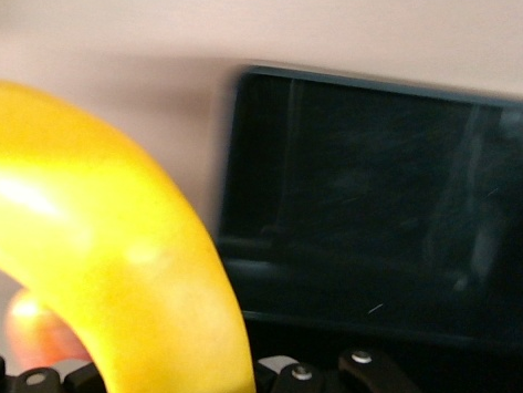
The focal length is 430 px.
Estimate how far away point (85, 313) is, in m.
0.090
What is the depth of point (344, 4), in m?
0.283
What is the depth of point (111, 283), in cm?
8.8
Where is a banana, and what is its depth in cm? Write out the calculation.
Position in the image: (74, 235)
Endpoints: (24, 286), (147, 154)
Apparent size = √((147 - 24)² + (286 - 154)²) = 180 px
Actual size ≈ 3.8 cm
Depth = focal length · actual size / apparent size = 430 · 3.8 / 180 = 9.1 cm
